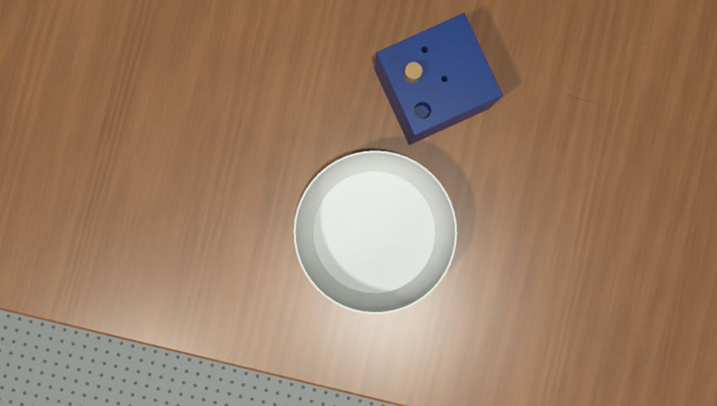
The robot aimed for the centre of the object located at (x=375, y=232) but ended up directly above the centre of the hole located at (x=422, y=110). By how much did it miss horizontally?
84 mm
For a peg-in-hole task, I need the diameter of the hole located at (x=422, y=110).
11 mm
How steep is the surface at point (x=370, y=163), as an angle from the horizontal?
72°
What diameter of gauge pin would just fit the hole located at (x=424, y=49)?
4 mm
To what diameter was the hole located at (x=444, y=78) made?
4 mm
